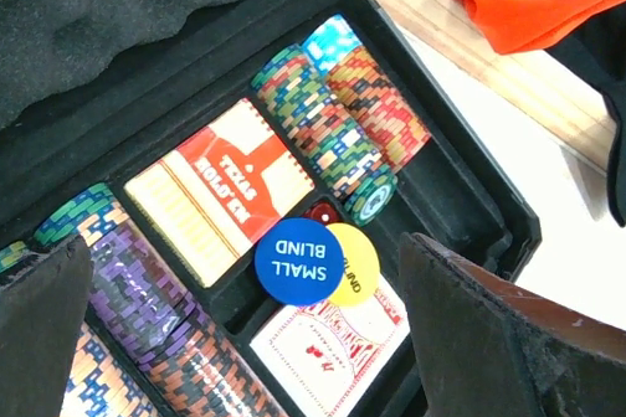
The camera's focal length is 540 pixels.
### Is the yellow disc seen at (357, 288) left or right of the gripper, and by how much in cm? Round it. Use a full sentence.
Laterally, the yellow disc seen at (357, 288) lies away from the gripper tips by 6cm to the right.

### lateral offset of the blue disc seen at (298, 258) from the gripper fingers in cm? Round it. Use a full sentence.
The lateral move that lines the hand up with the blue disc seen at (298, 258) is 3cm to the right.

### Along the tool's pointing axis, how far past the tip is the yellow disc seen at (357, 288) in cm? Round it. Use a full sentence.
In the gripper's forward direction, the gap from the tips to the yellow disc seen at (357, 288) measures 6cm.

